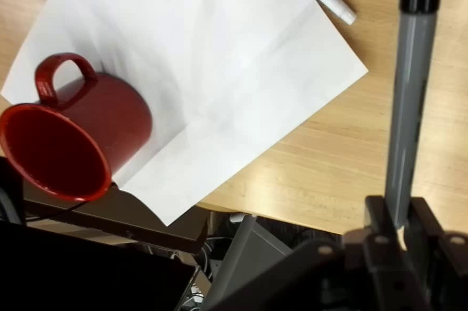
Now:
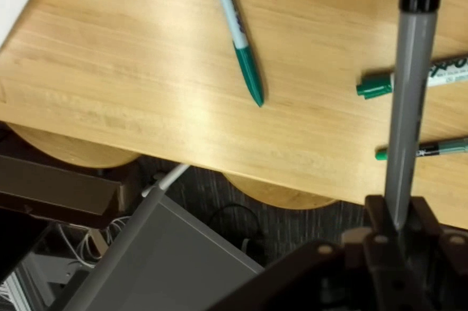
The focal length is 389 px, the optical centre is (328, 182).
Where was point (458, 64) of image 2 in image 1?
out of view
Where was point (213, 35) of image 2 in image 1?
[465, 146]
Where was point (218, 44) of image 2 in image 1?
[467, 153]
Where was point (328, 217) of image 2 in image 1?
hidden
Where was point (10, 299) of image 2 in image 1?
out of view
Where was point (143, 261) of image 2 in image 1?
hidden
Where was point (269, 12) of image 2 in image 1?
out of view
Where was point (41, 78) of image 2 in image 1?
[284, 177]
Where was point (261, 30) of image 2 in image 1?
out of view
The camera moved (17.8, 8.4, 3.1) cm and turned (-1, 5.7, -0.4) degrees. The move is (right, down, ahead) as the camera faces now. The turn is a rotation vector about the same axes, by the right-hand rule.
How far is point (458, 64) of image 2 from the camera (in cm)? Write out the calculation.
In image 1: out of view, so can't triangulate
Depth by eye ≈ 29.6 cm
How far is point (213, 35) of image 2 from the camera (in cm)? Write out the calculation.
In image 1: (465, 146)
Lens distortion: small
With the camera's turn undone = (465, 146) rotated by (1, -5.7, 0.4) degrees = (423, 141)
Shift in x = 423 - 213 = 210 px
Pixels from centre = 423 - 328 = 95 px
Depth = (focal length × move right - pixels from centre × move ahead) / shift = (389 × 17.8 - 95 × 3.1) / 210 = (6924.2 - 294.5) / 210 = 6629.7 / 210 = 31.6 cm
